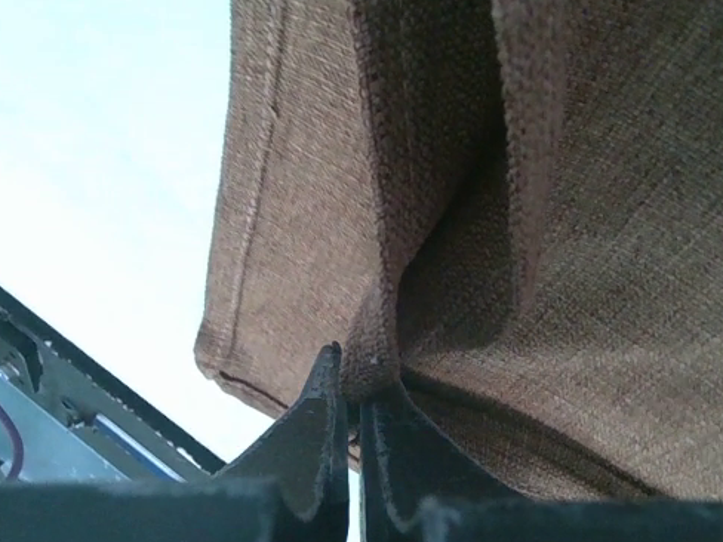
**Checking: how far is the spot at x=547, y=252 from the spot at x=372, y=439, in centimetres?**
Approximately 5.2 cm

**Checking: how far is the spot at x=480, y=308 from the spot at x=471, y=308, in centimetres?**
Approximately 0.2 cm

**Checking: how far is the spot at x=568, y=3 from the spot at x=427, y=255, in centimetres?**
Approximately 6.1 cm

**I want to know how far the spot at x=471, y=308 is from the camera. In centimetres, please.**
Approximately 14.0 cm

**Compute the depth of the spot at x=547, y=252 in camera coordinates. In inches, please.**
Approximately 4.7 in

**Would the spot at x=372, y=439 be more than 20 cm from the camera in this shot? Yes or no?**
No

